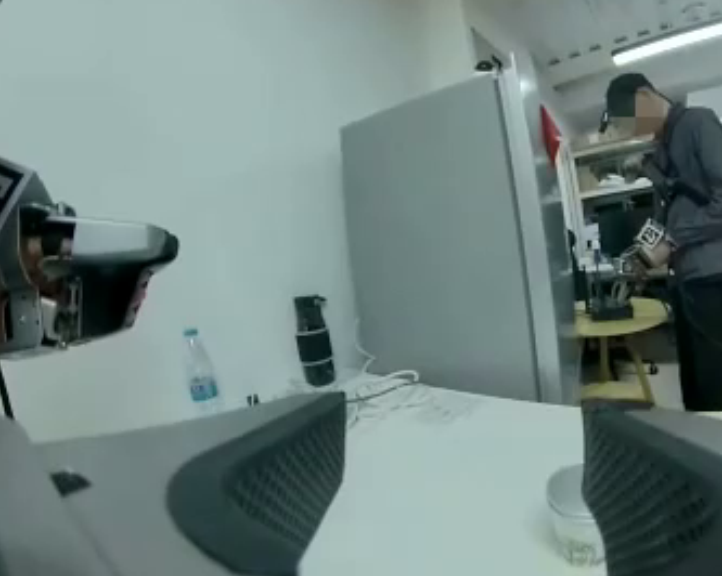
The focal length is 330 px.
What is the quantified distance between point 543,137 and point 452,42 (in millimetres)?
955

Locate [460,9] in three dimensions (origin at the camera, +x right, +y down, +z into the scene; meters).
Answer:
(0.403, -1.345, 1.198)

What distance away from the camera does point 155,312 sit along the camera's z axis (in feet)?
2.500

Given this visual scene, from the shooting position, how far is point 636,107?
79.4 cm

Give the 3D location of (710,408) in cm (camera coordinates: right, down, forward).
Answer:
(122.2, 51.9, 75.6)

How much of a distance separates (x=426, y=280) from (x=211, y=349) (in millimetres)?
565

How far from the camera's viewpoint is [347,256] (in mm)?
1096

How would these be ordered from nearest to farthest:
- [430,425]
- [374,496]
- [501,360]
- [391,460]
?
[374,496] < [391,460] < [430,425] < [501,360]

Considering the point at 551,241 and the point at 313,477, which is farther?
the point at 551,241

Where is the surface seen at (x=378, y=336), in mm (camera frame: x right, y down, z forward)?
(47, 141, 964)

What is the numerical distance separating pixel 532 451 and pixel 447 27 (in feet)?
5.736

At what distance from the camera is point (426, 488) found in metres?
0.449

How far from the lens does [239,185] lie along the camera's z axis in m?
0.883

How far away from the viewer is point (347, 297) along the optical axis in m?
1.089

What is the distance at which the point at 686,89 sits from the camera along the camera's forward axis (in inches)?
74.55

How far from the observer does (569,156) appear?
2.539m

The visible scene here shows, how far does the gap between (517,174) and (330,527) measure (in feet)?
2.313

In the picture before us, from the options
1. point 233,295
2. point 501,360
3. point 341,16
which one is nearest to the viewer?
point 501,360

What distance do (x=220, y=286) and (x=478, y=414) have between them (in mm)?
679

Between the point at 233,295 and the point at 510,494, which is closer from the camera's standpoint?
the point at 510,494

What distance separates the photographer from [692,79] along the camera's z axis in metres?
1.668

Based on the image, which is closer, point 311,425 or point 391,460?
point 311,425

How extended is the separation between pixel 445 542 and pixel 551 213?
715 millimetres
